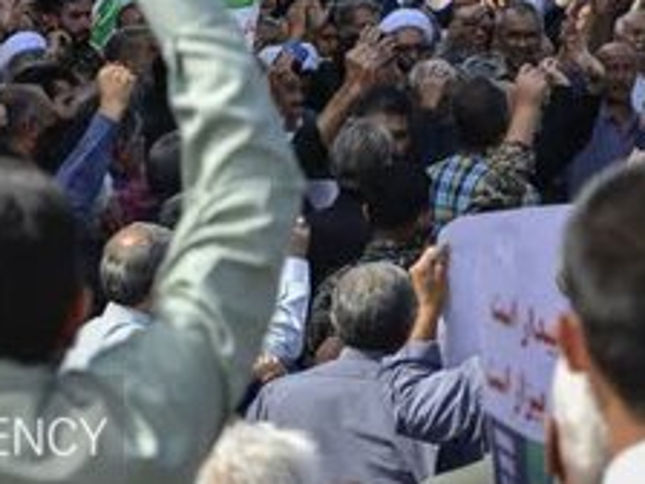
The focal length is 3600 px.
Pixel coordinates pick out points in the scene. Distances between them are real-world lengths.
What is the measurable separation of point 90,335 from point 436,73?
527 cm

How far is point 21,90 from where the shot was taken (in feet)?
35.3

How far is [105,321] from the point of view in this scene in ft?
25.5

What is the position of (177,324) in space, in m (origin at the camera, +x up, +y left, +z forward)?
(-0.09, 0.16, 4.07)

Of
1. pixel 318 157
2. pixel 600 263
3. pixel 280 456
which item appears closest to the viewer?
pixel 600 263

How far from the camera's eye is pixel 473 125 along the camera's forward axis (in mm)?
10770

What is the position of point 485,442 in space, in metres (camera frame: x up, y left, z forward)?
(-0.40, -0.33, 7.22)

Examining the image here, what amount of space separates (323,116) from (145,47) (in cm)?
68

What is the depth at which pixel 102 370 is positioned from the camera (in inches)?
158

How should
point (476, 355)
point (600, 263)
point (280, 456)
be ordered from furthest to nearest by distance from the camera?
point (476, 355)
point (280, 456)
point (600, 263)

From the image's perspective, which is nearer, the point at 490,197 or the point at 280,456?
the point at 280,456

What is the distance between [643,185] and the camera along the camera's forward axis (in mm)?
3752

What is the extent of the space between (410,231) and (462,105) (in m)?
1.25

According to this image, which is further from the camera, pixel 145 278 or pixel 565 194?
pixel 565 194

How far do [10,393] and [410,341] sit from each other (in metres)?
3.56

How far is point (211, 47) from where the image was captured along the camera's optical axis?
4.06 meters

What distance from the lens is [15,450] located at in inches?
155

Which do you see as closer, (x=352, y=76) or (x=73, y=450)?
(x=73, y=450)

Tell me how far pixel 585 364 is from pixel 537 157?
849cm

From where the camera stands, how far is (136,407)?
3988 mm

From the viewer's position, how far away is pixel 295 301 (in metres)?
9.08

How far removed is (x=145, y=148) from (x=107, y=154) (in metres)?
1.34

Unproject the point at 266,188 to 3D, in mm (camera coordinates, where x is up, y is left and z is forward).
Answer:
(60, 64, 4072)
